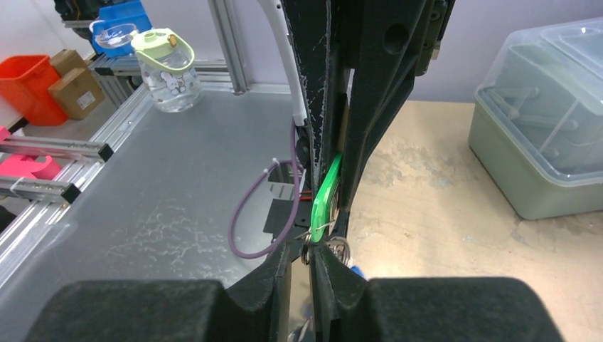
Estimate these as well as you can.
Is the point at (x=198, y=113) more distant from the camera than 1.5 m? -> No
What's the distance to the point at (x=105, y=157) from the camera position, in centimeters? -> 64.2 cm
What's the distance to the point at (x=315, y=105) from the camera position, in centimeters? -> 12.5 cm
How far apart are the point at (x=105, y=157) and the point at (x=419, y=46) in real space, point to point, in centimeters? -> 69.2 cm
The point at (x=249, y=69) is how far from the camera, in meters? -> 0.755 m
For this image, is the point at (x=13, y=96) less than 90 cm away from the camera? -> No
